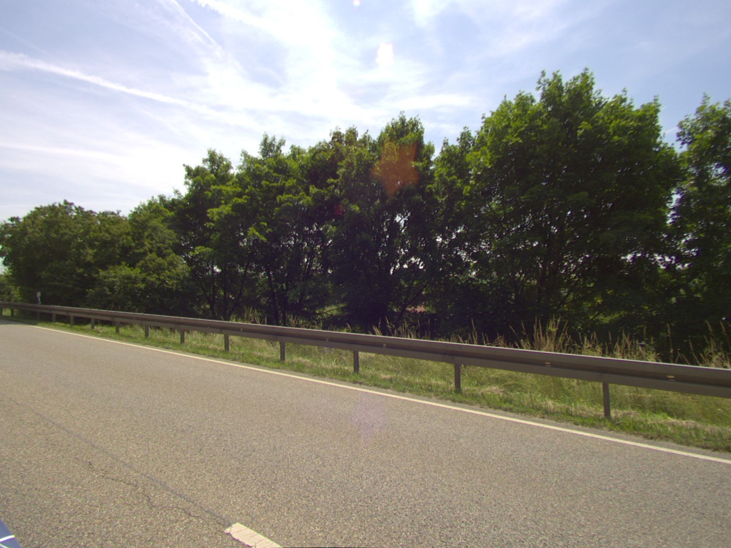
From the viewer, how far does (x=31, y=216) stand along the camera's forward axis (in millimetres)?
20352

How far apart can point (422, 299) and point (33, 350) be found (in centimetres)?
1922

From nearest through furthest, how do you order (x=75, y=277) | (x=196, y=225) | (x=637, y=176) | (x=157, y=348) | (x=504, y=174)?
(x=157, y=348) → (x=637, y=176) → (x=504, y=174) → (x=75, y=277) → (x=196, y=225)

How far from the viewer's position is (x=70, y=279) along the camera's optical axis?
19.4 meters

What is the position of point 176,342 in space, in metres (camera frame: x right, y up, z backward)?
(-5.53, -1.95, -12.92)

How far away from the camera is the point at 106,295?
1844cm

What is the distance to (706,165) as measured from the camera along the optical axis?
41.0 feet

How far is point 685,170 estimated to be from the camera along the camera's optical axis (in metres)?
13.2

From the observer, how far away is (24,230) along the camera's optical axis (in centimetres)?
1930

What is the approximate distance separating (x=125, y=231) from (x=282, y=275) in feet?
26.8

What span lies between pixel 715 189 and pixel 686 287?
3.34 meters

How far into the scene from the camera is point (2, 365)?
7.93m

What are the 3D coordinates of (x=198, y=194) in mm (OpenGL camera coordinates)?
(-10072, 4652, -26662)

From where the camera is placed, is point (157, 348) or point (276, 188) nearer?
point (157, 348)

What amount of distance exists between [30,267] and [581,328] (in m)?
23.9

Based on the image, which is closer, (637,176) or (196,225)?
(637,176)

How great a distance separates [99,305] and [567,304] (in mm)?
20501

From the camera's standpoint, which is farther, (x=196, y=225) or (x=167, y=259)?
(x=196, y=225)

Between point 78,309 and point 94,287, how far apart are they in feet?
3.92

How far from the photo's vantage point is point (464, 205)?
15839 mm

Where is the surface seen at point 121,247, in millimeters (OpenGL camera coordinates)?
(-11704, 1221, -21050)

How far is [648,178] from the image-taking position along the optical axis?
13.3 m

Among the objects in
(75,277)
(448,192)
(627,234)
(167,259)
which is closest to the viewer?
(627,234)
